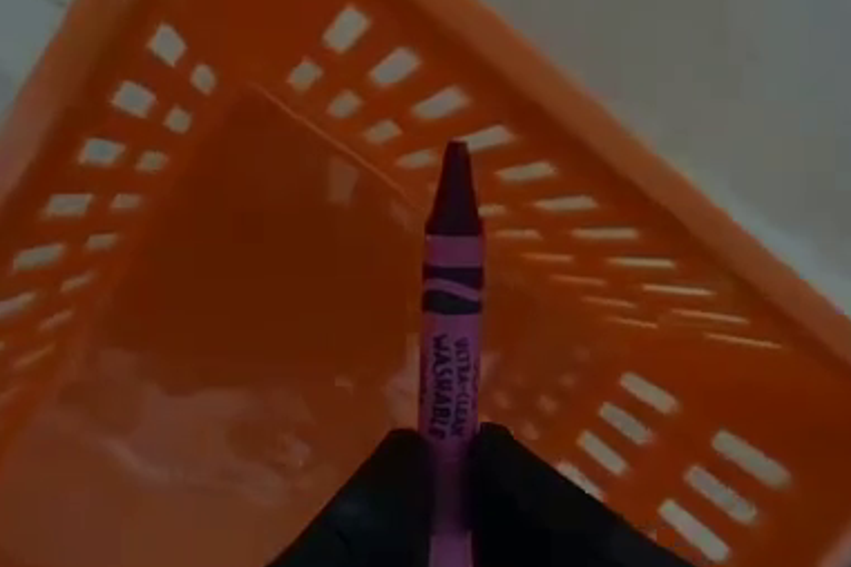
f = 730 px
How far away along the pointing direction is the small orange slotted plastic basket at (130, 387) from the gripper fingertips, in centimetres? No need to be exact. 2cm
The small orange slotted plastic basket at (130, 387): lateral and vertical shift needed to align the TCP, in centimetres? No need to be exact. left by 5cm / up by 0cm
